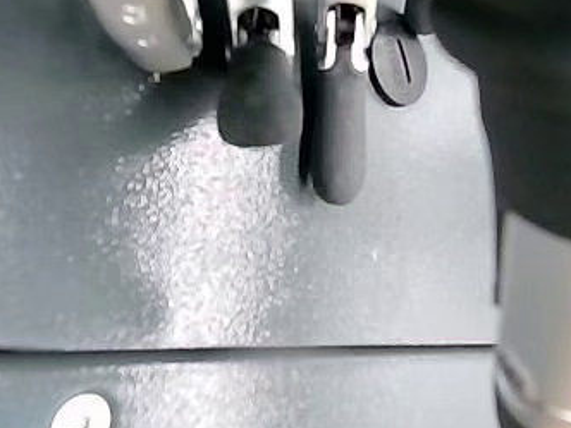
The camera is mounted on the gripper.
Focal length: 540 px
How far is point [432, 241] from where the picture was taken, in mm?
Maybe 175mm.
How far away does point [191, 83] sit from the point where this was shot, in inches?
Somewhere near 4.8in.
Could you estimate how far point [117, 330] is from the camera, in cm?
10.8cm from the camera.
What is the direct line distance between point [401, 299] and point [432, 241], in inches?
About 1.0in apart.
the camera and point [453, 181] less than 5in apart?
no
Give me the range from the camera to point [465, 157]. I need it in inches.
7.5in.
